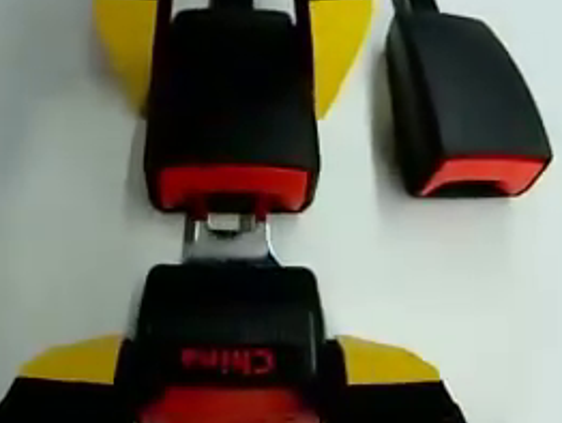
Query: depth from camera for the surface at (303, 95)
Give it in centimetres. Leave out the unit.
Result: 14.3
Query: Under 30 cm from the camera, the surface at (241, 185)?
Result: Yes.
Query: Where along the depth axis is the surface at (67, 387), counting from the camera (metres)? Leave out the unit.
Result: 0.081
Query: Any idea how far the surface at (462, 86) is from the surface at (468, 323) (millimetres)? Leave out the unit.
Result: 85
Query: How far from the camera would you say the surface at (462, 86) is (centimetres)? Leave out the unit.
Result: 15.2
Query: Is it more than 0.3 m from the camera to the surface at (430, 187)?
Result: No.
